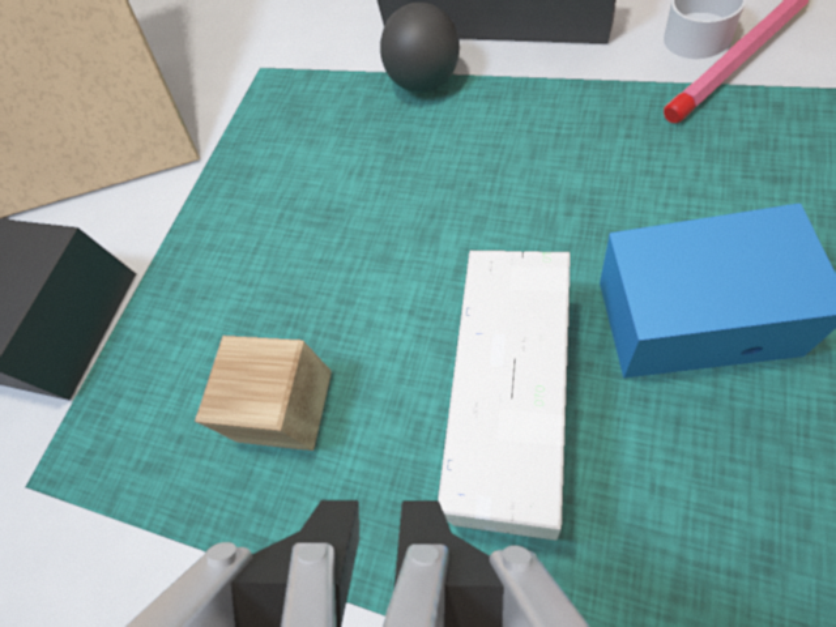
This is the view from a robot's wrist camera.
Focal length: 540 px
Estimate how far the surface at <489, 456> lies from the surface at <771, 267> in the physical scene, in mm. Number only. 113
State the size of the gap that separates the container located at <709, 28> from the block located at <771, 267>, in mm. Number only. 121
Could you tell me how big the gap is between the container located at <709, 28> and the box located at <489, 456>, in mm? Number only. 155
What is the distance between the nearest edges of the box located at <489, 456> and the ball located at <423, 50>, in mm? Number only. 122
